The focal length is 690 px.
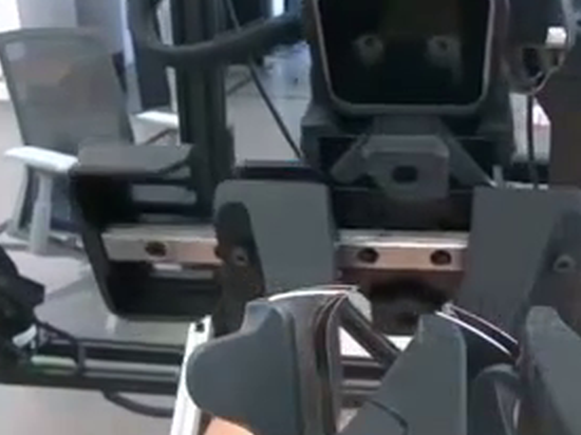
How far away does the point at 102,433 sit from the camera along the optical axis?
2074 millimetres

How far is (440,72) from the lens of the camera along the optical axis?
0.182 meters

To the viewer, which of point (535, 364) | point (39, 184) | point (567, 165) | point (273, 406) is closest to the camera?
point (535, 364)

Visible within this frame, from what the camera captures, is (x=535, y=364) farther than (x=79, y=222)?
No

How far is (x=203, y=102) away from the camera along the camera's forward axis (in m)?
0.641

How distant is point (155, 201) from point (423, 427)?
0.152m

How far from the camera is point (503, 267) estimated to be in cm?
16.0

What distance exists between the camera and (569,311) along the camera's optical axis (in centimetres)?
16.9

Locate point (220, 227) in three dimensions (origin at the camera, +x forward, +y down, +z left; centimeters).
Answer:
(18.1, 0.2, 1.7)

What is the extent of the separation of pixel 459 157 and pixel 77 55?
260.1cm

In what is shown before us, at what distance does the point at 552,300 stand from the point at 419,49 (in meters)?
0.074

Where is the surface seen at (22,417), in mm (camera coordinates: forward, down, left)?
(2167, 589, 773)

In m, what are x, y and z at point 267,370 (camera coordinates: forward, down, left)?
(0.119, 0.026, 0.003)

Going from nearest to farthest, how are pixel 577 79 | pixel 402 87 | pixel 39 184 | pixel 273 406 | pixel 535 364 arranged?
pixel 535 364 < pixel 273 406 < pixel 402 87 < pixel 577 79 < pixel 39 184

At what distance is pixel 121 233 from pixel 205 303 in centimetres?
3.5

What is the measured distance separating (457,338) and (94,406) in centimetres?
226.3

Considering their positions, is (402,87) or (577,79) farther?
(577,79)

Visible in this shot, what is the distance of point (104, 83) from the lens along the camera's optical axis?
8.720ft

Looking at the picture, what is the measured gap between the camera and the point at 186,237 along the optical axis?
0.203 meters

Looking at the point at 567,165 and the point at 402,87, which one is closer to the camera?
the point at 402,87

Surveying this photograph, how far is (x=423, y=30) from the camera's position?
173 mm

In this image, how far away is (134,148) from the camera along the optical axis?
204 millimetres
